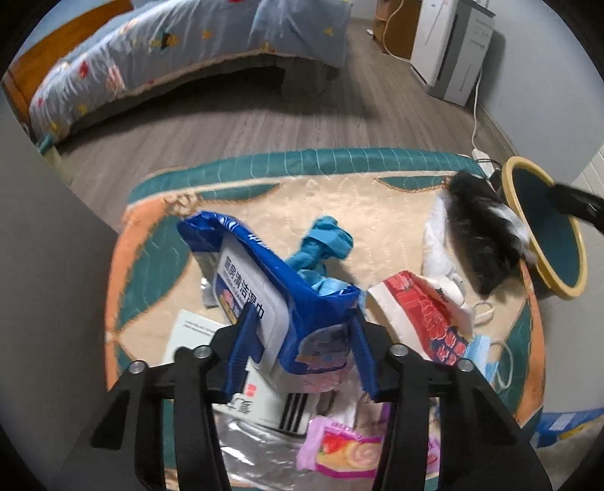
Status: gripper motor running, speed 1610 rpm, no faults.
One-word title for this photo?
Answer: Clutter
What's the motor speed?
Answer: 1610 rpm
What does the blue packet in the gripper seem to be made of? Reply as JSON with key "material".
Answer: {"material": "plastic"}
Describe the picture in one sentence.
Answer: A black gripper with blue fingertips holds a blue packet over a quilted mat strewn with wrappers and other litter, with a bed in the background.
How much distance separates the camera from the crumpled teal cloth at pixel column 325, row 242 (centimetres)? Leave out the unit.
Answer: 16.6
